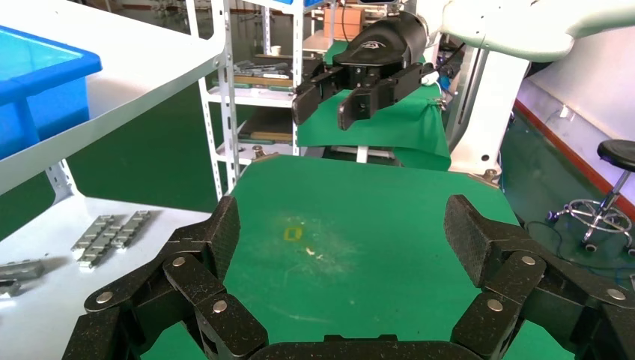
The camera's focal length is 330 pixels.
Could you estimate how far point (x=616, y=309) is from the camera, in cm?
Roughly 8.4 centimeters from the viewpoint.
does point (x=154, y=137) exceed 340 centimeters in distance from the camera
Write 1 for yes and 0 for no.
0
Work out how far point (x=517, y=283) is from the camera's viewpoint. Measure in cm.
That's 9.3 centimeters.
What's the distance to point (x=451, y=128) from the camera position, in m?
About 1.851 meters.
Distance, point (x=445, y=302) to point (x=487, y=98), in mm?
Just about 1505 millimeters.
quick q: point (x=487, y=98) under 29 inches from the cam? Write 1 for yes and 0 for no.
0
